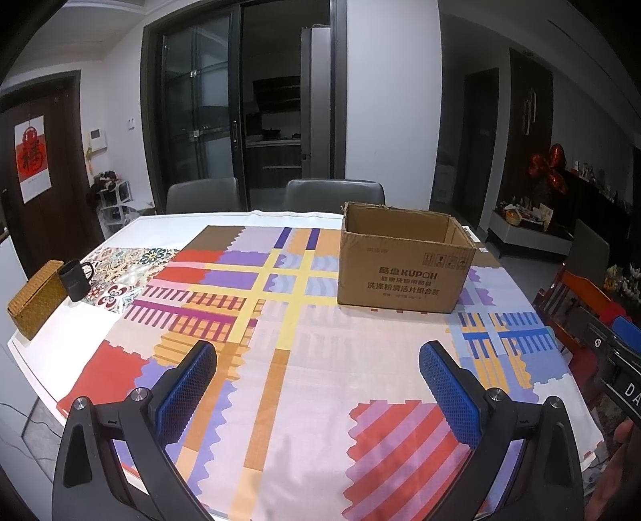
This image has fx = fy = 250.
Of the two, the surface at 449,297 and the surface at 232,118, which is closest to the camera? -> The surface at 449,297
Depth difference? the surface at 454,171 vs. the surface at 214,123. [metres] -> 1.62 meters
Compare the depth of the surface at 356,482 and the surface at 305,166; which is closer to the camera? -> The surface at 356,482
Tell me if the surface at 225,441 is nearer to the camera than 0.11 meters. (Y/N) -> N
